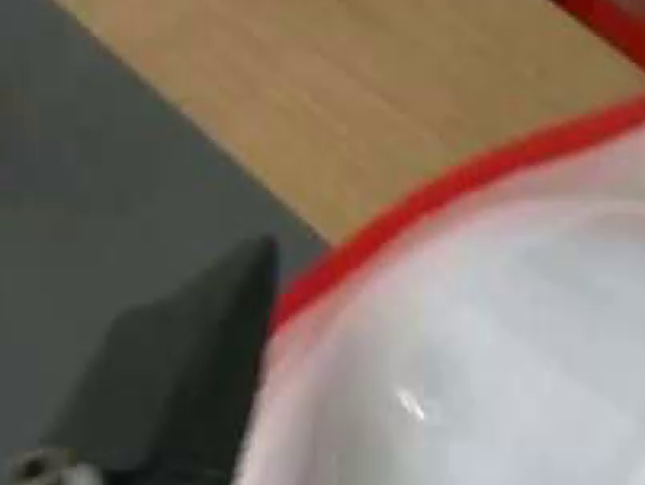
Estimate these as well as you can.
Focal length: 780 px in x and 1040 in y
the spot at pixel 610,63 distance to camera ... 23.0 inches.
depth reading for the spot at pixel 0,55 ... 21.2 inches.
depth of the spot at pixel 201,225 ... 19.3 inches.
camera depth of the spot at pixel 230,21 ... 22.4 inches.
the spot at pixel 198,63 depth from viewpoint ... 21.6 inches.
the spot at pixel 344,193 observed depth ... 20.0 inches.
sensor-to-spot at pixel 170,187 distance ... 19.7 inches.
